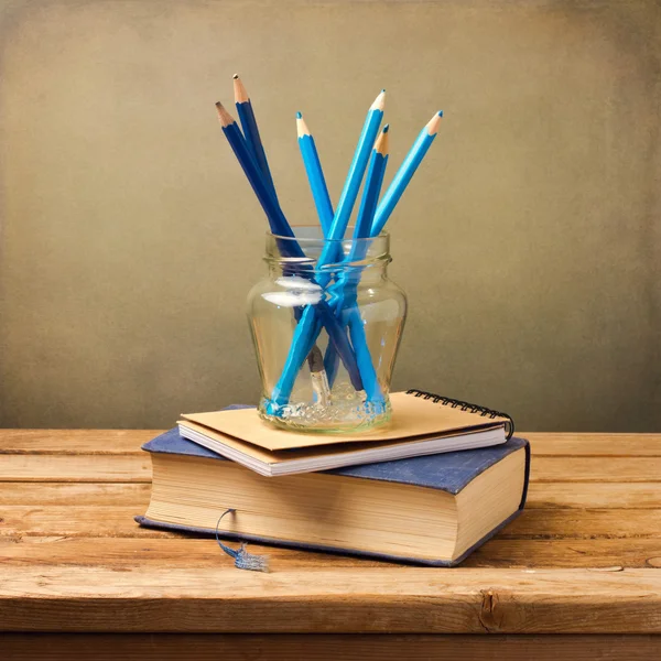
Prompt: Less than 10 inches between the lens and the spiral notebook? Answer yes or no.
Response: no

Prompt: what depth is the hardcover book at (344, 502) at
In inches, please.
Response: about 28.5 inches

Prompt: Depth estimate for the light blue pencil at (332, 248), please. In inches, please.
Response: about 29.4 inches

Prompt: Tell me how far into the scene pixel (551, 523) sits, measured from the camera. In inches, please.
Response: about 30.5 inches

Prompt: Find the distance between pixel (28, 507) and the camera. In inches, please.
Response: about 31.6 inches

